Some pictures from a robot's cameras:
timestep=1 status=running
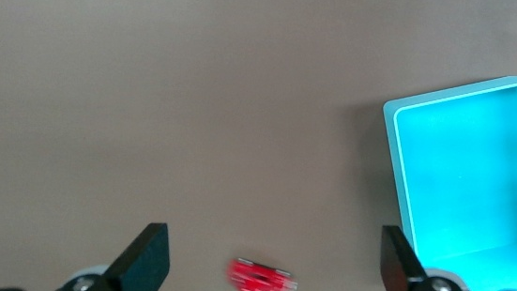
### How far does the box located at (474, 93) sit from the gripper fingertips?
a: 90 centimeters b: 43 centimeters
b

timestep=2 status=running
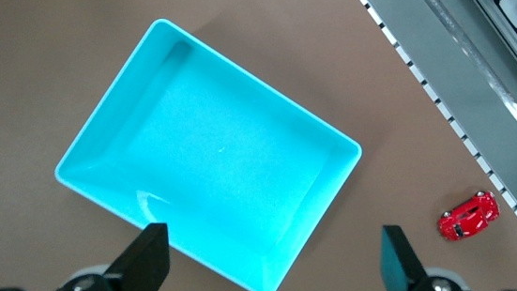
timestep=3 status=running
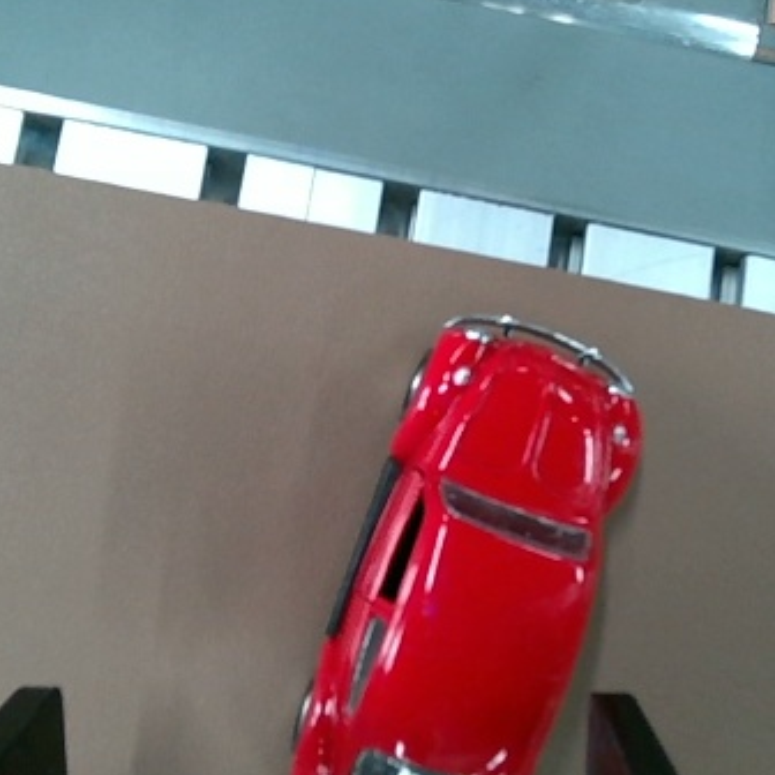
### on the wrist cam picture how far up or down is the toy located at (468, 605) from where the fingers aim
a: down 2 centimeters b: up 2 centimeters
b

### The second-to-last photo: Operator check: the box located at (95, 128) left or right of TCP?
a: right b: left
b

